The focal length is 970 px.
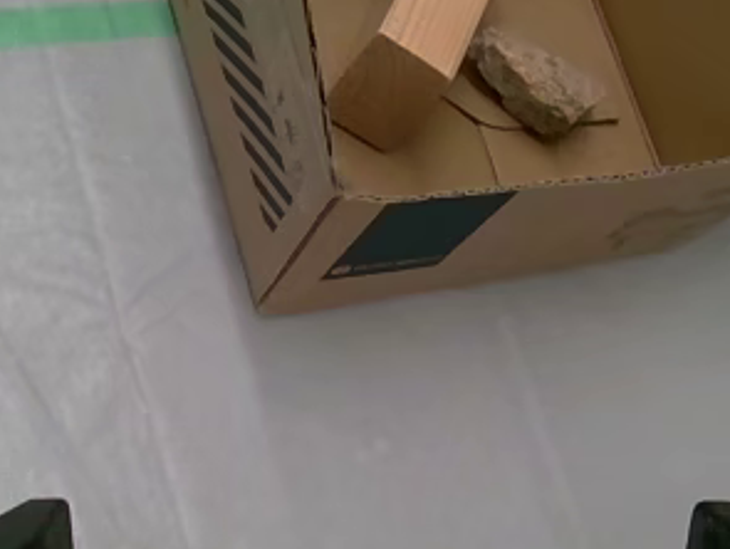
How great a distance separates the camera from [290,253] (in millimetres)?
355

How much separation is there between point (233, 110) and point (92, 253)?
0.264ft

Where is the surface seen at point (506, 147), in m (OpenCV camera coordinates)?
(0.067, -0.060, 0.482)

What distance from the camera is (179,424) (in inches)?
14.72

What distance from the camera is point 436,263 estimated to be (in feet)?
1.31

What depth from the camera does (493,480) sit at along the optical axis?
416 millimetres

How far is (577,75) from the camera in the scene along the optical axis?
478mm

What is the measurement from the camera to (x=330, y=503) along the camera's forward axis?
1.260 ft

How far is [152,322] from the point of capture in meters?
0.39

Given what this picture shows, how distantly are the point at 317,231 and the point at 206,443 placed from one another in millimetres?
100

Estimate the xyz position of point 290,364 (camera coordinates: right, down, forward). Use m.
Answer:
(-0.031, 0.038, 0.402)

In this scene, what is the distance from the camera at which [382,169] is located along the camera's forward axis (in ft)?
1.47

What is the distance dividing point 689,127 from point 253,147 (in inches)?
9.21

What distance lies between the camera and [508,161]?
479 millimetres

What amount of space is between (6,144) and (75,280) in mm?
65

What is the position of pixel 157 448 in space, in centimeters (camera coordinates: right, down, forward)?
(-8.1, 6.8, 36.6)

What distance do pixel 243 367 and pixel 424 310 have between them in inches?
3.52

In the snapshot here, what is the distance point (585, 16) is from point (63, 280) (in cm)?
31.5
